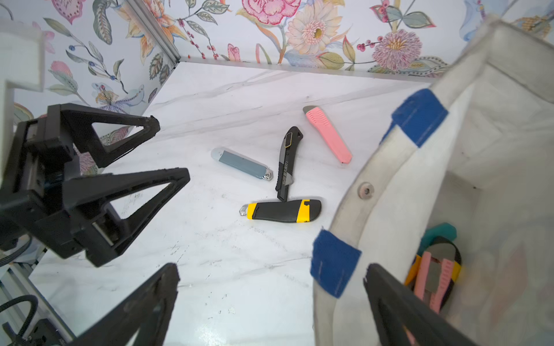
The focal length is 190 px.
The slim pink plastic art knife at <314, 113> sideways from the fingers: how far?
Something like 3.7 inches to the right.
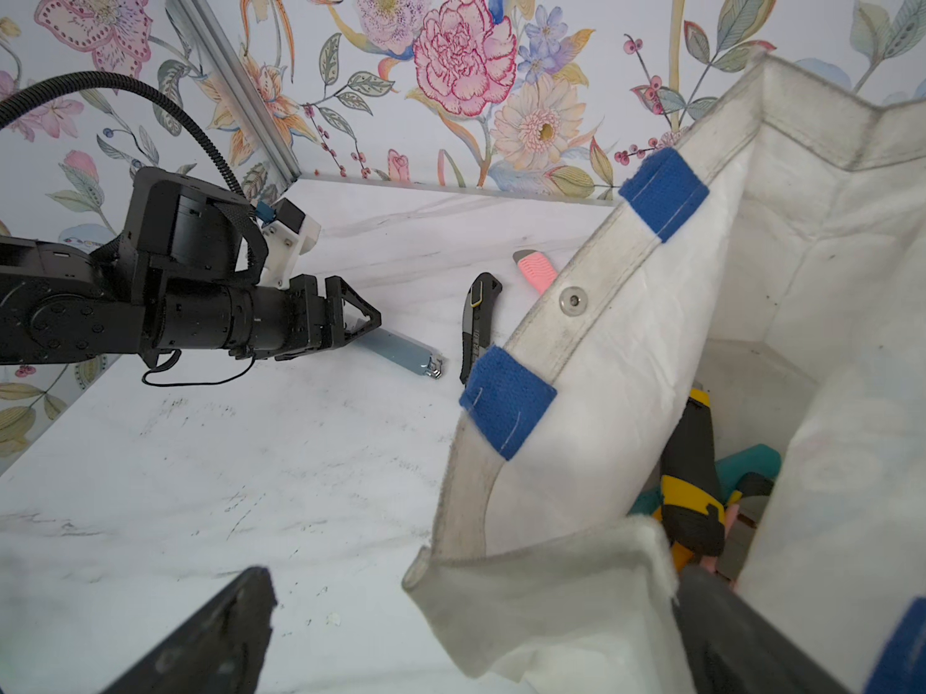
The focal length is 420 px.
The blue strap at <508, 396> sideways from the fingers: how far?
Something like 0.6 inches to the right.
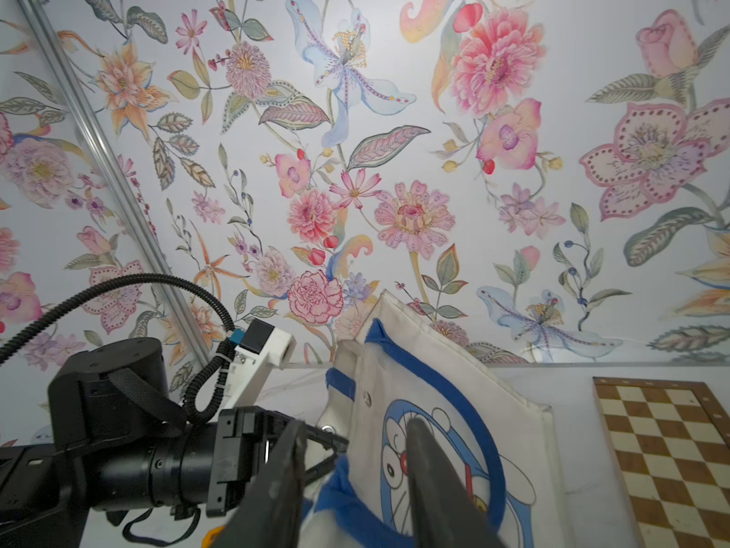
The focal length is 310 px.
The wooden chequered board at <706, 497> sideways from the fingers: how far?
Something like 13.7 inches to the right.
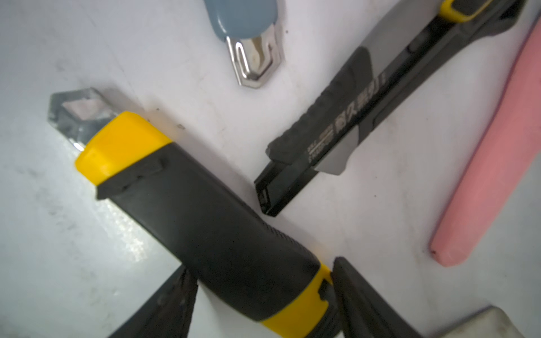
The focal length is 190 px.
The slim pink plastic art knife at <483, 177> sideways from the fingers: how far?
Something like 5.2 inches to the right.
